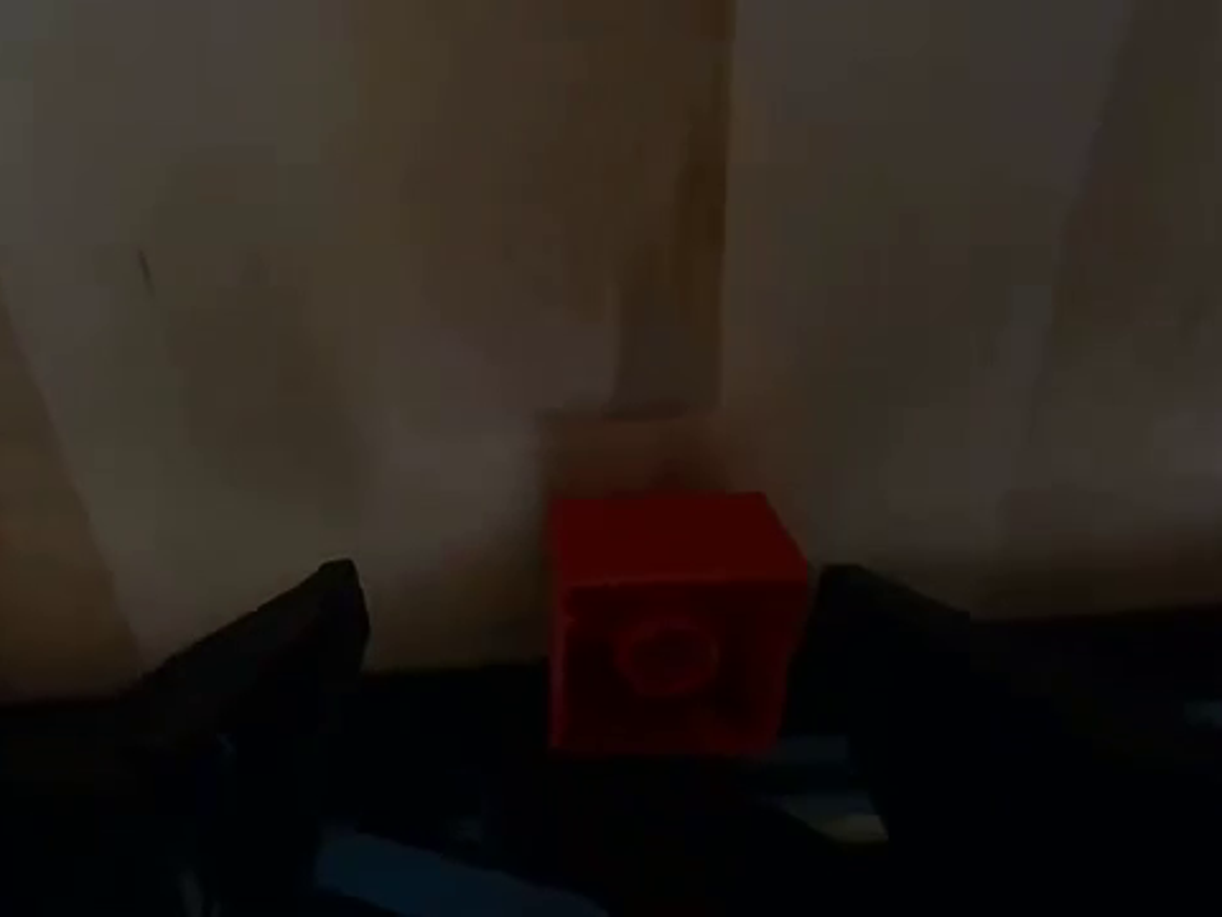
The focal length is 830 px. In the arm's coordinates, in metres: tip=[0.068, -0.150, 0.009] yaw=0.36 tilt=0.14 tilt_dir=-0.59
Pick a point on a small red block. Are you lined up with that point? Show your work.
Small red block: pixel (678, 620)
Going straight down, the gripper lands at: (604, 610)
Gap right in the picture: about 0.009 m
Gap up in the picture: about 0.000 m
Picture right, in the arm's axes = (cos(yaw), sin(yaw)) = (cos(0.36), sin(0.36)) = (0.936, 0.352)
Picture up, in the arm's axes = (-sin(yaw), cos(yaw)) = (-0.352, 0.936)
Move = gap right * picture right + gap up * picture up = 0.009 * (0.936, 0.352) + 0.000 * (-0.352, 0.936) = (0.008, 0.003) m
Target = tip + move = (0.068, -0.150) + (0.008, 0.003) = (0.076, -0.147) m
Distance to move = sqrt(0.008^2 + 0.003^2) = 0.009 m
Lined up (within 0.02 m)? 0.009 < 0.02, so yes
